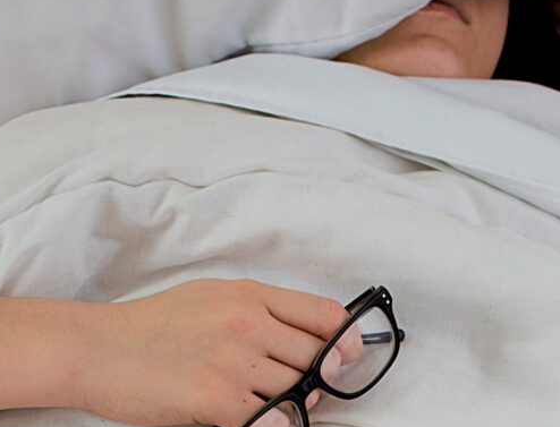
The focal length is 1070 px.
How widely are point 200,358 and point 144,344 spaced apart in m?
0.04

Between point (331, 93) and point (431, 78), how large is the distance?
0.13 meters

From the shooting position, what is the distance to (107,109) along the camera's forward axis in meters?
0.78

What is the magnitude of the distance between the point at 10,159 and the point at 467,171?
12.6 inches

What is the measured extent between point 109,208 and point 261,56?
0.17 metres

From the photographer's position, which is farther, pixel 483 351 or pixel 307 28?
pixel 307 28

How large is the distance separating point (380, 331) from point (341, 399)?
6 centimetres

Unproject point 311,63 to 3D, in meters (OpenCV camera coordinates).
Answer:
(0.02, -0.11, 0.81)

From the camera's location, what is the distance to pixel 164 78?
2.67ft

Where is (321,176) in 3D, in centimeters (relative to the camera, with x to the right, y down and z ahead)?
(3, -3, 74)

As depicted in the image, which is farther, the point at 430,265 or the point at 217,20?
the point at 217,20

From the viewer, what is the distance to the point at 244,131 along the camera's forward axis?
755 millimetres

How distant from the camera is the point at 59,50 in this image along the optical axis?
817mm

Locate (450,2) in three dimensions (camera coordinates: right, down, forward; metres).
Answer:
(0.15, -0.18, 0.92)

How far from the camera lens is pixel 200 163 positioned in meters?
0.74

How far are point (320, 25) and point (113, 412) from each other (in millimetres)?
346

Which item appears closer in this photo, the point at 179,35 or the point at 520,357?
the point at 520,357

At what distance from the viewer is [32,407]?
685 millimetres

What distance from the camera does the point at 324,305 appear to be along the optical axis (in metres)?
0.68

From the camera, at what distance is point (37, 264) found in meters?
0.72

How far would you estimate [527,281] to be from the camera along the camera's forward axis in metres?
0.68
